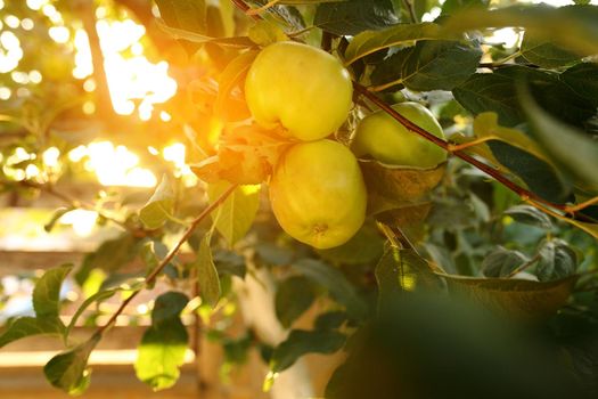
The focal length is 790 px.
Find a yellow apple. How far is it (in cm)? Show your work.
Pixel: (319, 194)
Opposite edges: (308, 143), (329, 246)
Span in the image = sqrt((329 - 308)^2 + (246 - 143)^2) = 105 px
Physical span: about 6.9 cm
Depth = focal length * physical span / span in the image = 790 * 6.9 / 105 = 51.9 cm
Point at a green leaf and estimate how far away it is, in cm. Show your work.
Pixel: (515, 294)
Opposite edges: (449, 287), (567, 298)
Span in the image = sqrt((567 - 449)^2 + (298 - 287)^2) = 119 px
Physical span: about 7.2 cm
Depth = focal length * physical span / span in the image = 790 * 7.2 / 119 = 47.8 cm
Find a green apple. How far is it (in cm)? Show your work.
Pixel: (399, 138)
Opposite edges: (353, 135), (443, 138)
Span in the image = sqrt((443 - 353)^2 + (138 - 135)^2) = 90 px
Physical span: about 6.1 cm
Depth = focal length * physical span / span in the image = 790 * 6.1 / 90 = 53.5 cm
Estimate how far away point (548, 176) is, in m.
0.462
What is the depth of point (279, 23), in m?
0.535
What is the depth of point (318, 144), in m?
0.516
